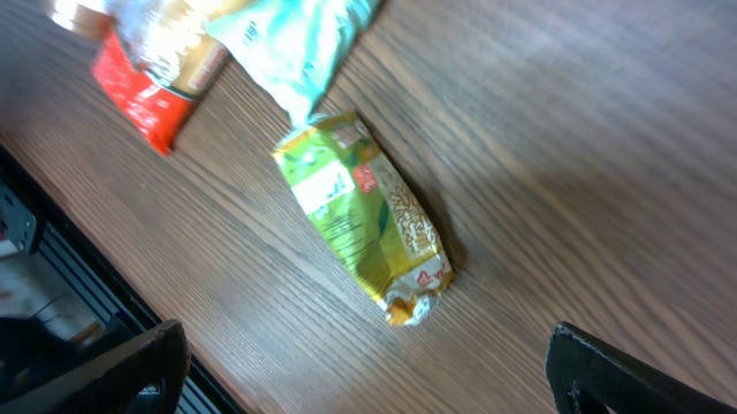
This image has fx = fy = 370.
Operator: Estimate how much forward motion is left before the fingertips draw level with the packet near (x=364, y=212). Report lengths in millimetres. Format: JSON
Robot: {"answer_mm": 123}
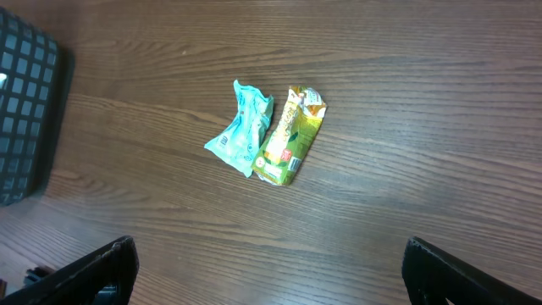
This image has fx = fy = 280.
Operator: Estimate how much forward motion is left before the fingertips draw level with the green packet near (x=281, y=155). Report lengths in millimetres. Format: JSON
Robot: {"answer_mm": 260}
